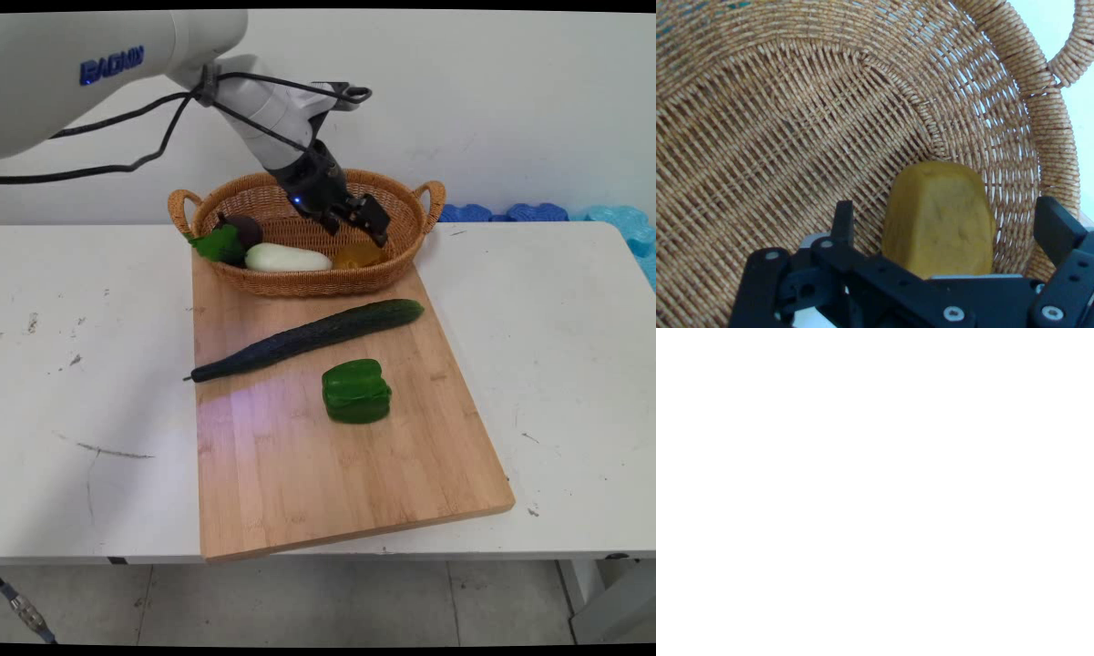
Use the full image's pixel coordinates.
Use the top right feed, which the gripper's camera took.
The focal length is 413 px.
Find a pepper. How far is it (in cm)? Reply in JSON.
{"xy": [940, 221], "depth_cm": 21.4}
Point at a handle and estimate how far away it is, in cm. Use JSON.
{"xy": [1066, 54], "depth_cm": 21.6}
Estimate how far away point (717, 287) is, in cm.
23.2
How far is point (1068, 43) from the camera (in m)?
0.213
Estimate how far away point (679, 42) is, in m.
0.237
